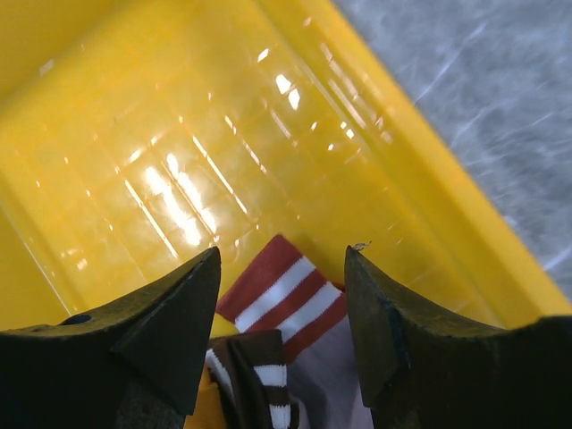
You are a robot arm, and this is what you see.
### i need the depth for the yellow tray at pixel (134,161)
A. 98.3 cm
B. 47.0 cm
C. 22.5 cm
C. 22.5 cm

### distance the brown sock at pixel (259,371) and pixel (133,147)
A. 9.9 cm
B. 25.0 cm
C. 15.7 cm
C. 15.7 cm

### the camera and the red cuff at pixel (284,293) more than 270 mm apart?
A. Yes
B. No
B. No

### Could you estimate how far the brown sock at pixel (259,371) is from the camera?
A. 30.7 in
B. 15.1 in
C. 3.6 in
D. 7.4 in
D. 7.4 in

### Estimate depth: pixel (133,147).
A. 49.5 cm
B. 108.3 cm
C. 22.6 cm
C. 22.6 cm

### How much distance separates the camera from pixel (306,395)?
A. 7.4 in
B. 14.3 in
A. 7.4 in

